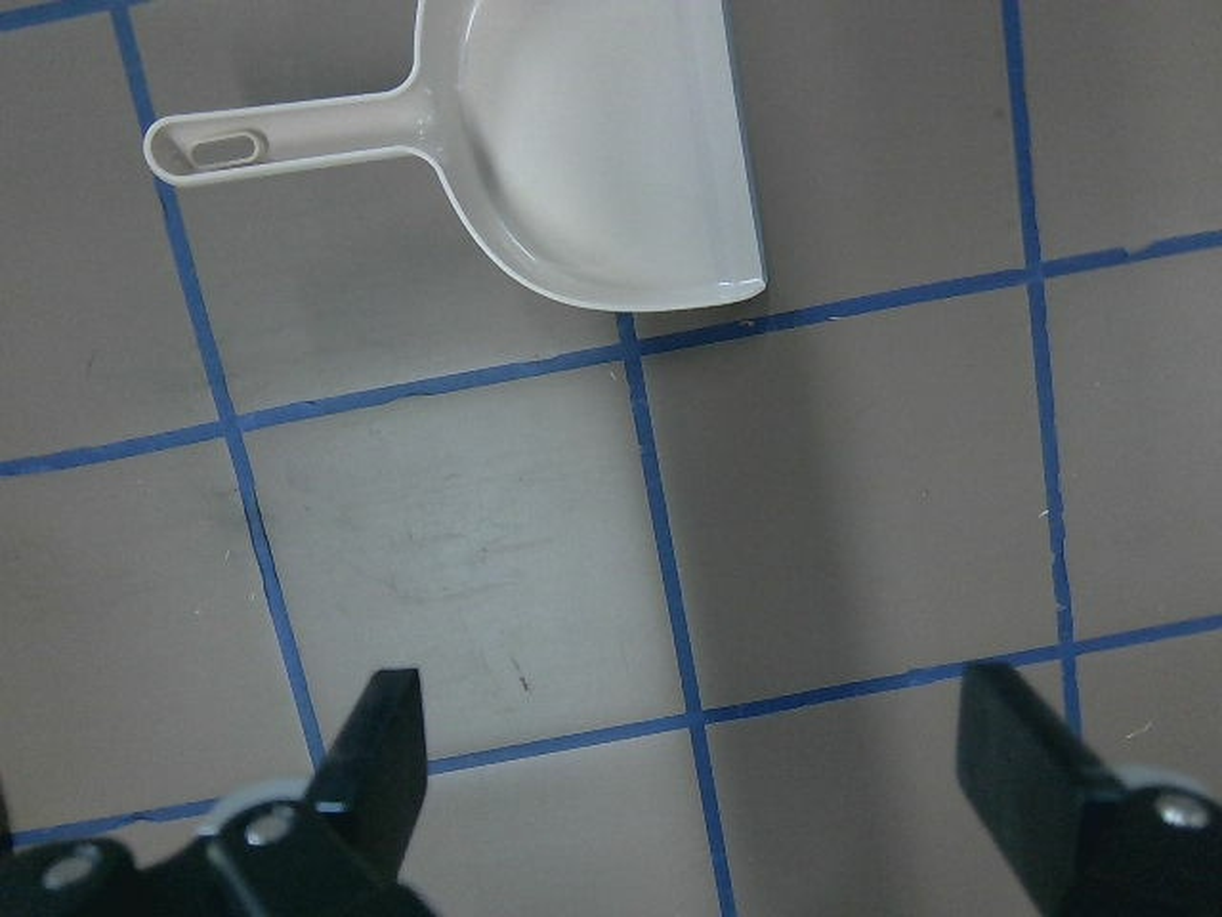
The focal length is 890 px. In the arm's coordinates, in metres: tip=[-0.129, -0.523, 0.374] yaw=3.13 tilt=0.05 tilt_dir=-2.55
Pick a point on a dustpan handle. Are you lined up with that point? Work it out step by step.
Dustpan handle: at (205, 148)
Spot straight below the gripper: (635, 410)
Gap right in the picture ~ -0.203 m
Gap up in the picture ~ 0.139 m
Picture right, in the arm's axes = (cos(yaw), sin(yaw)) = (cos(3.13), sin(3.13)) = (-1.000, 0.012)
Picture up, in the arm's axes = (-sin(yaw), cos(yaw)) = (-0.012, -1.000)
Move = gap right * picture right + gap up * picture up = -0.203 * (-1.000, 0.012) + 0.139 * (-0.012, -1.000) = (0.201, -0.141) m
Goal = tip + move = (-0.129, -0.523) + (0.201, -0.141) = (0.072, -0.664) m
Distance to move = sqrt(0.201**2 + (-0.141)**2) = 0.246 m
Lined up (within 0.02 m)? 0.246 >= 0.02, so no
